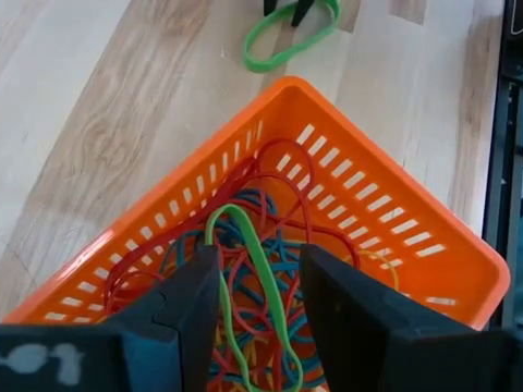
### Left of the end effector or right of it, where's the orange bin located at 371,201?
right

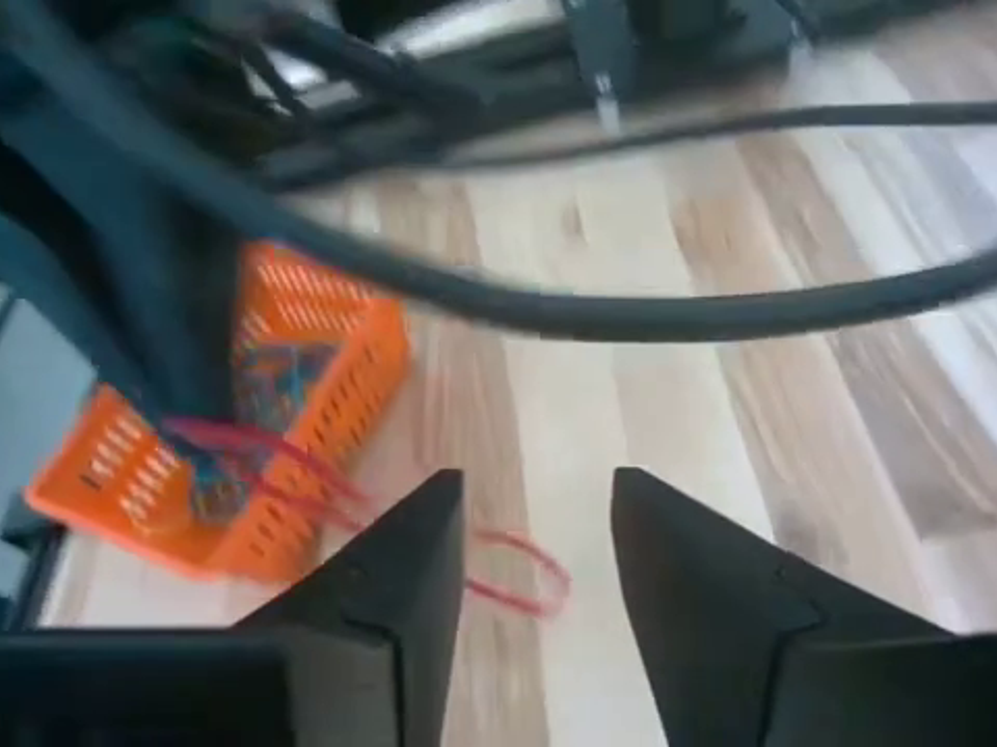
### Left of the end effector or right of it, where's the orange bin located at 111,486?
left

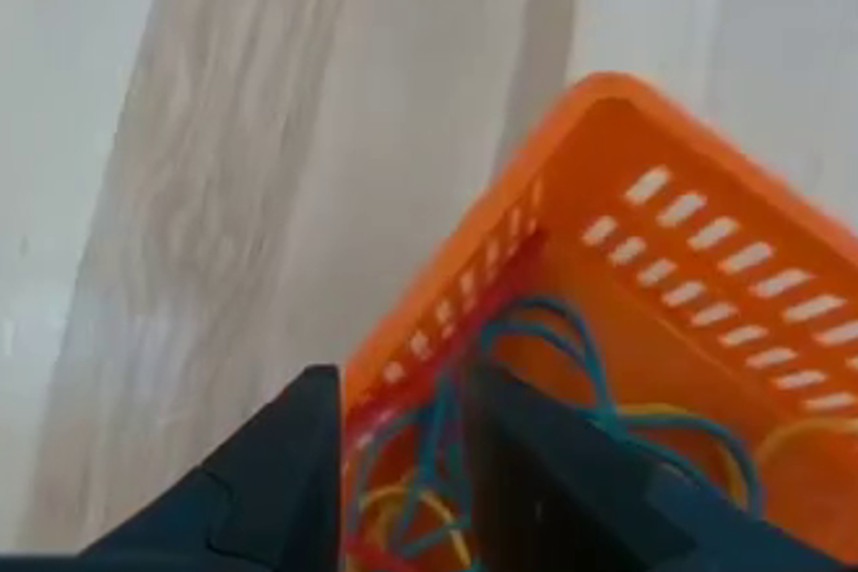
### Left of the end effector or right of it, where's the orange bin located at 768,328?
right

